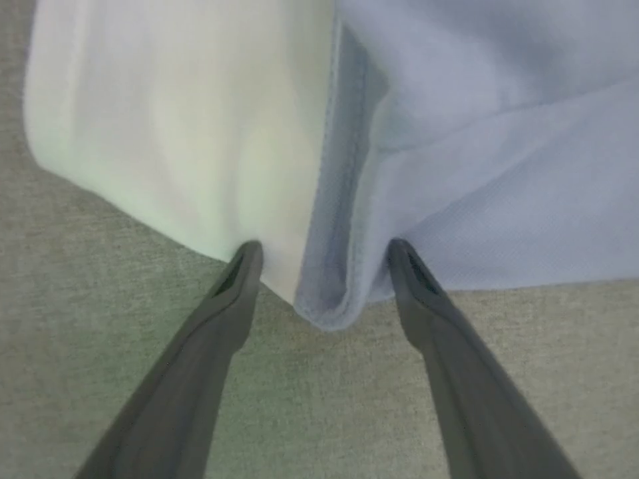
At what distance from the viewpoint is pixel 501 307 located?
4.23 inches

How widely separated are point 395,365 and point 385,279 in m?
0.030

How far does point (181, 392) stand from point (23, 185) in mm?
76

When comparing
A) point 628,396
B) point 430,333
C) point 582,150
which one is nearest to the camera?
point 430,333

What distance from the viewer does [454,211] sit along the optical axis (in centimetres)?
10.1

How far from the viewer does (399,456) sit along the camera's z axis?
0.117 meters

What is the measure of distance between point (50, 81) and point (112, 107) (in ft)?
0.056

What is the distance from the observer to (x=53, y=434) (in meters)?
0.105

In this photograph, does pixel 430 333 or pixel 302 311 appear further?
pixel 302 311

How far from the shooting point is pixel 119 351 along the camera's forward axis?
0.328ft

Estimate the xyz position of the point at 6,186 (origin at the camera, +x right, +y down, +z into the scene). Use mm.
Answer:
(-88, -15, 86)

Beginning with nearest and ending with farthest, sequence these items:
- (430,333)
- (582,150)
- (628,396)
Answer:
(430,333), (582,150), (628,396)

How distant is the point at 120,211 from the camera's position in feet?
0.297

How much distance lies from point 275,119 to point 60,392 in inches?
4.33

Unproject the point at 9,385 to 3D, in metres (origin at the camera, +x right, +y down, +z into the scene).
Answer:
(-0.099, 0.047, 0.100)

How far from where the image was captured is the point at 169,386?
0.201 ft

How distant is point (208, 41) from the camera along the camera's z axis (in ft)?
0.283

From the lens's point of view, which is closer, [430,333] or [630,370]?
[430,333]

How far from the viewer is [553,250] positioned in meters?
0.105

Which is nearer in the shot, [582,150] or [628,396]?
[582,150]

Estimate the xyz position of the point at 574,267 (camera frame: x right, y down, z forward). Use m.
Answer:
(0.083, 0.009, 0.107)

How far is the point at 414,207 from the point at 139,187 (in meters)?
0.079

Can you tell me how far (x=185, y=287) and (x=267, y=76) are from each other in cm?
6.6
